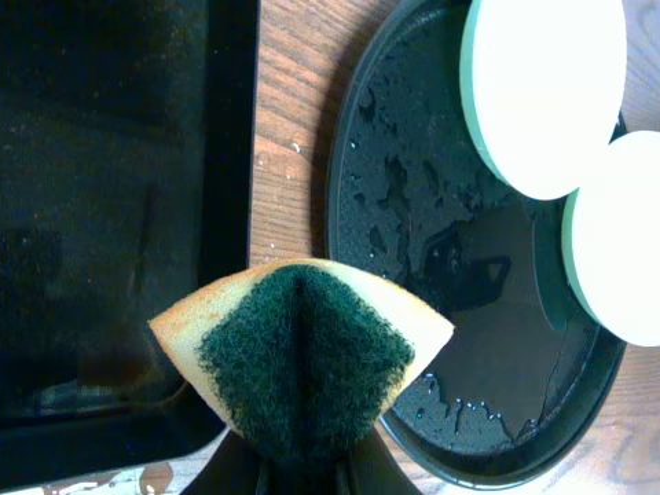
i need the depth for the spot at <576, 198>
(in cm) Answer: Approx. 38cm
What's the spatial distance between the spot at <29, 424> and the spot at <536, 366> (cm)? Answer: Approx. 35cm
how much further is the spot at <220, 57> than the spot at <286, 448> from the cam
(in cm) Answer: Approx. 14cm
